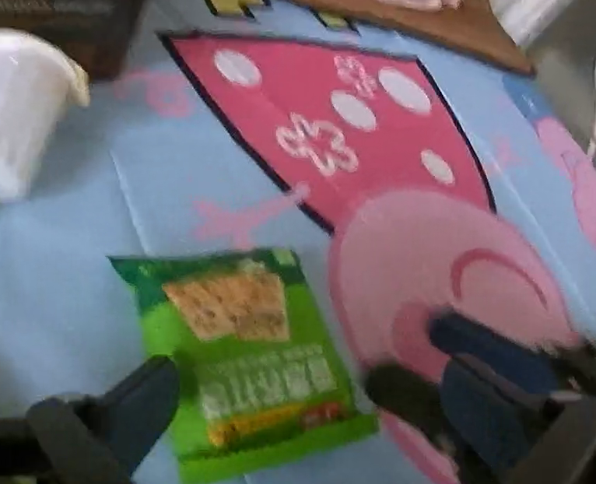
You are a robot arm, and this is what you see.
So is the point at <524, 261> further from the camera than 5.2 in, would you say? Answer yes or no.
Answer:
Yes
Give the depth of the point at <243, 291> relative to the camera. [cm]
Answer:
16.8
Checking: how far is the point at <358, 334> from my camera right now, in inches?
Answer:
8.6
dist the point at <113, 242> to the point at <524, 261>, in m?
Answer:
0.226
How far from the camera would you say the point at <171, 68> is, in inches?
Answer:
10.0
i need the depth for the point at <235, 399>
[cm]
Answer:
15.2
